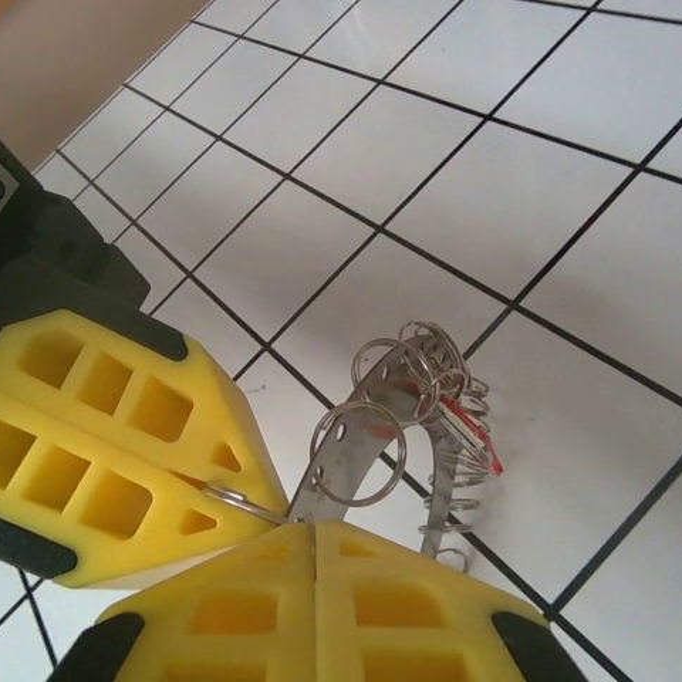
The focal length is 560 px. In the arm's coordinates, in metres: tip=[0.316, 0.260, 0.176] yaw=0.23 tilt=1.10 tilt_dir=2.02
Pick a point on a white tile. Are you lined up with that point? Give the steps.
White tile: at (655, 287)
Going straight down, the gripper lands at: (478, 649)
Error right in the picture ≈ 0.106 m
Error up in the picture ≈ 0.142 m
Picture right, in the arm's axes = (cos(yaw), sin(yaw)) = (cos(0.23), sin(0.23)) = (0.974, 0.228)
Picture up, in the arm's axes = (-sin(yaw), cos(yaw)) = (-0.228, 0.974)
Move = error right × picture right + error up × picture up = 0.106 × (0.974, 0.228) + 0.142 × (-0.228, 0.974) = (0.071, 0.162) m
Goal = tip + move = (0.316, 0.260) + (0.071, 0.162) = (0.387, 0.422) m
Distance to move = √(0.071² + 0.162²) = 0.177 m
Lined up (within 0.02 m)? 0.177 ≥ 0.02, so no
